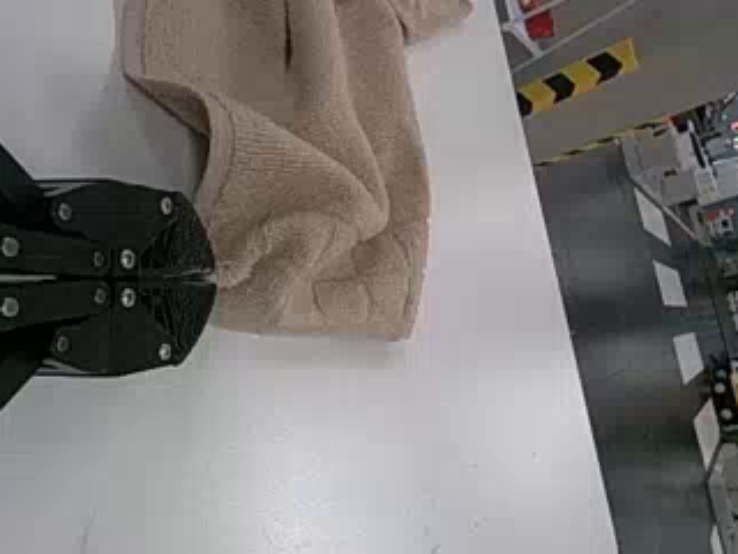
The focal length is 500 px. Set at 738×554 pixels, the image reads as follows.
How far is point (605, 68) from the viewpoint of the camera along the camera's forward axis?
6.541 ft

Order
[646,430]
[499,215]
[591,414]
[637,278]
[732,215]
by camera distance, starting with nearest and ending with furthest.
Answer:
1. [499,215]
2. [591,414]
3. [646,430]
4. [637,278]
5. [732,215]

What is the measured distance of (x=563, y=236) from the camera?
346.6 cm

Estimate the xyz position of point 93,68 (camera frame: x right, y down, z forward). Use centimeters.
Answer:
(-12.9, -9.8, 23.5)

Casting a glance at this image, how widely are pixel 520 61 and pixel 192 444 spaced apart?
2.31 meters

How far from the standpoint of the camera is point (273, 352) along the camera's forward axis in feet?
0.85

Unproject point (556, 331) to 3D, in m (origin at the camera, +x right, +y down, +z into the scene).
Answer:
(0.203, 0.059, 0.534)

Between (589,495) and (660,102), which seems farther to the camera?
(660,102)

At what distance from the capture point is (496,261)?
466mm

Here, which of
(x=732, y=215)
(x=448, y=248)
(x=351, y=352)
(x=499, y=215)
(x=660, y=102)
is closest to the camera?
(x=351, y=352)

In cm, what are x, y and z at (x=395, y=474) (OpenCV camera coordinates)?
(1.6, 11.8, 29.9)

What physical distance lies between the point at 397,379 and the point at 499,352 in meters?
0.14

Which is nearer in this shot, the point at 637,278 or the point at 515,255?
the point at 515,255

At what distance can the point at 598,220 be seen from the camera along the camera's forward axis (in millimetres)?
4353

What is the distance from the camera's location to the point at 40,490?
0.18 m

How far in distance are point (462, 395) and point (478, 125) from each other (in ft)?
0.92

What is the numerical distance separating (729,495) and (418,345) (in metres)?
6.87

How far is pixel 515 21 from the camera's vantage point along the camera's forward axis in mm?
1838

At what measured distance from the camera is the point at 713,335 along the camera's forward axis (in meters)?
8.79

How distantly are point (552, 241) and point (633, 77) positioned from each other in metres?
1.33

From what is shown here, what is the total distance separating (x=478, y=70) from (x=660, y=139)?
6902mm

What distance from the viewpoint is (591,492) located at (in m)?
0.50

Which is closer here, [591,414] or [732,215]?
[591,414]
